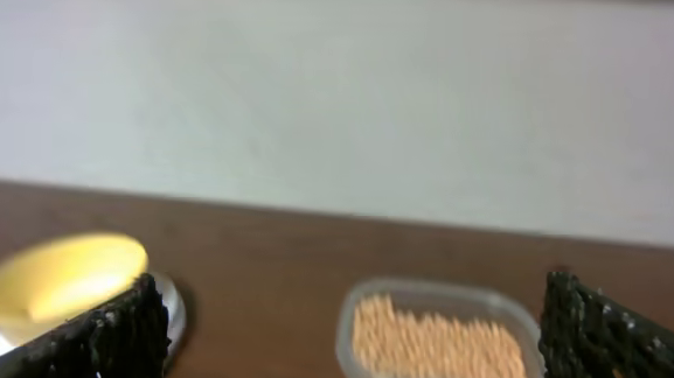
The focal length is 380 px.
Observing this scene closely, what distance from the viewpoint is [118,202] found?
671 mm

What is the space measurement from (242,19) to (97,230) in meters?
0.382

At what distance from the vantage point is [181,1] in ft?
1.819

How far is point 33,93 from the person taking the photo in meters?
0.645

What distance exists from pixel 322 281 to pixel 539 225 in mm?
374

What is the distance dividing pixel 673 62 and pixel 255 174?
2.049 feet

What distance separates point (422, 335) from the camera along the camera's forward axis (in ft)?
1.006

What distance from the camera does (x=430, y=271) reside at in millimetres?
491

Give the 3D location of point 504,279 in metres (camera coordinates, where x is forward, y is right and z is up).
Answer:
(0.478, 0.213, -0.115)

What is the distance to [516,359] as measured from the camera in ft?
0.945

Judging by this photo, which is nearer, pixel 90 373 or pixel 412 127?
pixel 90 373

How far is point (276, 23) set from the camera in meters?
0.547

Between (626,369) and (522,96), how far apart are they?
0.545m

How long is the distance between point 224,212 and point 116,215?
0.172 metres

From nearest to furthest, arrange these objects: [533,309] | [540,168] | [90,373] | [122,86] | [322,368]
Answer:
[90,373] → [322,368] → [533,309] → [540,168] → [122,86]

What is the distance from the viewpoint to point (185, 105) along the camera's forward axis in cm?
61.5

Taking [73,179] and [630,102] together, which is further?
[73,179]

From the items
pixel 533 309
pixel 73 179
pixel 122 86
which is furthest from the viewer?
pixel 73 179

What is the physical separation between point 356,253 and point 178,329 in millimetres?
250

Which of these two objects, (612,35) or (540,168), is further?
(540,168)

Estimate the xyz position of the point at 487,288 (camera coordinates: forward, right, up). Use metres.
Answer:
(0.459, 0.184, -0.122)

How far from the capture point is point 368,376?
0.255 meters

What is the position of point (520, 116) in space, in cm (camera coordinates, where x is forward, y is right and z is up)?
(54.4, 26.9, 10.7)
